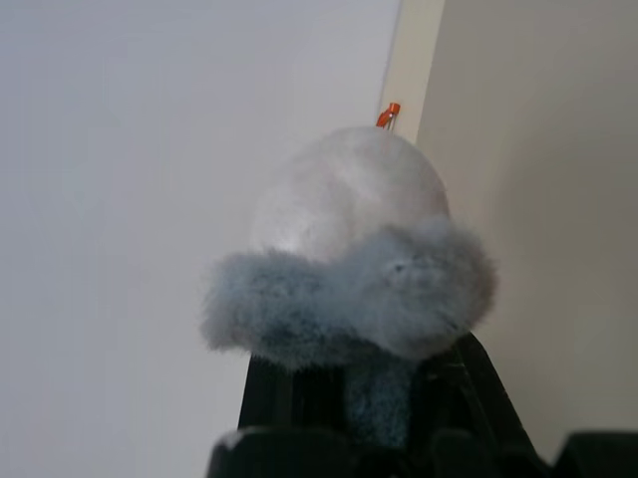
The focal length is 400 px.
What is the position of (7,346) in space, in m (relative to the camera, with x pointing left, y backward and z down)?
(0.447, -0.556, 0.152)

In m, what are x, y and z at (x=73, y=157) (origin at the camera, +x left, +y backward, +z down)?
(0.342, -0.542, -0.116)

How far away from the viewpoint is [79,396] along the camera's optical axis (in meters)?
0.588

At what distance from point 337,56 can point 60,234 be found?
50.2 centimetres

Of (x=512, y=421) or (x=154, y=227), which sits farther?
(x=154, y=227)

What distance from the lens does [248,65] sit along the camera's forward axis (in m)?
0.606

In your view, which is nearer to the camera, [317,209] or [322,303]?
[322,303]

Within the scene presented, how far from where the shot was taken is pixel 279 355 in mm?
61

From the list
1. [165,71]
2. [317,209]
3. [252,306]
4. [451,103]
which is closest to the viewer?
[252,306]

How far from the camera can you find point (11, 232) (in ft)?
1.767

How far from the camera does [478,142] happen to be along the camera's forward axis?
32.0 cm

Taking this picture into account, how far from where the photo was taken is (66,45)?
52.5 centimetres

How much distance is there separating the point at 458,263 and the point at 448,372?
0.070 ft

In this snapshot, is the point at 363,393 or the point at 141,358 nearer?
the point at 363,393

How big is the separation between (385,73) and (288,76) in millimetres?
164

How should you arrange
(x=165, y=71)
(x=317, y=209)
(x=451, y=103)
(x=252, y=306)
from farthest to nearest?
(x=165, y=71)
(x=451, y=103)
(x=317, y=209)
(x=252, y=306)

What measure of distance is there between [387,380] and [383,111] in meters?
0.632

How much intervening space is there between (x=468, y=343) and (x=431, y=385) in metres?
0.016

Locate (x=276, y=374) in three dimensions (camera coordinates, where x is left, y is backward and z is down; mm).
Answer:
(7, -65, 22)

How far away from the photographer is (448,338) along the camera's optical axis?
6.0 centimetres

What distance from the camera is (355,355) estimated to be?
0.063m

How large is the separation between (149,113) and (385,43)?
1.297 feet

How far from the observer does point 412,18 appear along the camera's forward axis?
0.598 metres
